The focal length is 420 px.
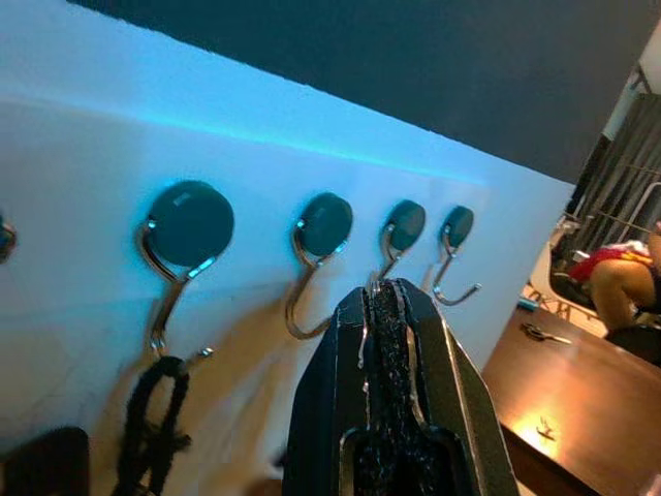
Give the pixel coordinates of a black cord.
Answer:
(156, 424)

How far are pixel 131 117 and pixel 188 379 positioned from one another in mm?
56

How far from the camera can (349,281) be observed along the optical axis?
0.429 ft

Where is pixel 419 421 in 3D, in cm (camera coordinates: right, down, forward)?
(1.4, 2.8, 6.7)

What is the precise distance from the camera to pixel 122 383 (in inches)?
3.44

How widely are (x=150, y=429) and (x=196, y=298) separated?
32 mm

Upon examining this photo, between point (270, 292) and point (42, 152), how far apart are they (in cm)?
5.9

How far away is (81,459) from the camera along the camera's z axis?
3.36 inches

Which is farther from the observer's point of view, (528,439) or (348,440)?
(528,439)

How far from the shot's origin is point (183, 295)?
0.292ft

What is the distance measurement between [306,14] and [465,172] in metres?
0.092

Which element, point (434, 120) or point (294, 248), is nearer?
point (294, 248)

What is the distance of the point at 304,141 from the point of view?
97mm

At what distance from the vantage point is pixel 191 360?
9.4 centimetres

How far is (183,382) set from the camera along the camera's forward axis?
92 millimetres

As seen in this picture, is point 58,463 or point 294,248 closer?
point 58,463

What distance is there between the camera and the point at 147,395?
3.55 inches

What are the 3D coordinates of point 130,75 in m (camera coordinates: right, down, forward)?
(-0.032, -0.027, 0.065)
